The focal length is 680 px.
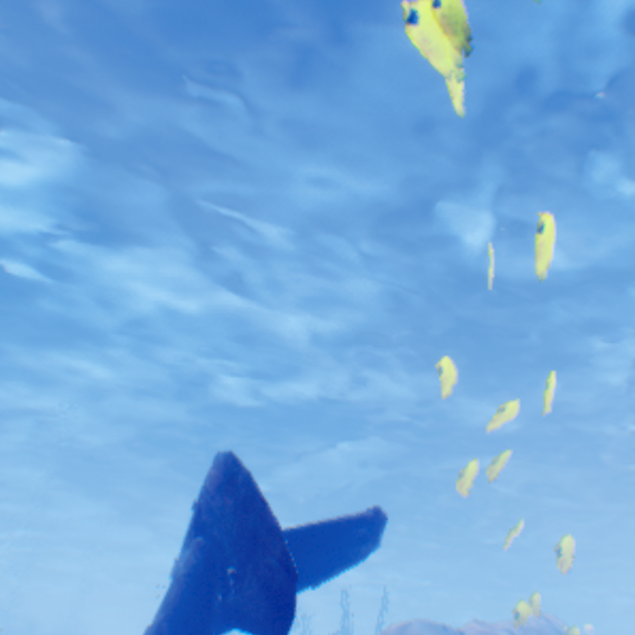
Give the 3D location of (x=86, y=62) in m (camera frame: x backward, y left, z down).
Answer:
(-13.48, 4.55, -5.06)

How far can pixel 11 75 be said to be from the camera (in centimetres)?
1392

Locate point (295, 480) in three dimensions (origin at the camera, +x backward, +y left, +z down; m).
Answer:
(-32.31, 0.99, 7.61)

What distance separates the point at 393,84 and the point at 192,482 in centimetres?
2518

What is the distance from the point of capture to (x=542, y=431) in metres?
25.7

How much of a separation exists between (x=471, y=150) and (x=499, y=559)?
32.7m

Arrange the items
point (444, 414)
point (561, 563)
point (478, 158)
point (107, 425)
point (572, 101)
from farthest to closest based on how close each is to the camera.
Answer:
point (107, 425)
point (444, 414)
point (478, 158)
point (572, 101)
point (561, 563)

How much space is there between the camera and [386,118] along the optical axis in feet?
45.8

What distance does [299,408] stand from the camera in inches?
1014

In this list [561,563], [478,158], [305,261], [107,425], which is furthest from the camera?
[107,425]

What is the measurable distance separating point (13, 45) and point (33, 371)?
14.5 metres

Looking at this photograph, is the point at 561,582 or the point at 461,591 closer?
the point at 561,582

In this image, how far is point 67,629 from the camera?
77.6m

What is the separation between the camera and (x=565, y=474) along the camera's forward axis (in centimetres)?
2899

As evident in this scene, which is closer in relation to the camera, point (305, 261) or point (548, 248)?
point (548, 248)

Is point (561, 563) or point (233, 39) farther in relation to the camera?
point (233, 39)

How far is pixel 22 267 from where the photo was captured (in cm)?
1961

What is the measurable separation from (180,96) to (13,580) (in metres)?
54.9

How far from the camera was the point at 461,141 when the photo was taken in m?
14.3

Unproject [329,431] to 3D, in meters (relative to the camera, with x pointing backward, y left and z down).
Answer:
(-27.33, -0.52, 4.51)

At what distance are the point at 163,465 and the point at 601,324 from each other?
20912 mm

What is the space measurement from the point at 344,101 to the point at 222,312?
8.83 metres

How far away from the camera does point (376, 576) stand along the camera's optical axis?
1832 inches
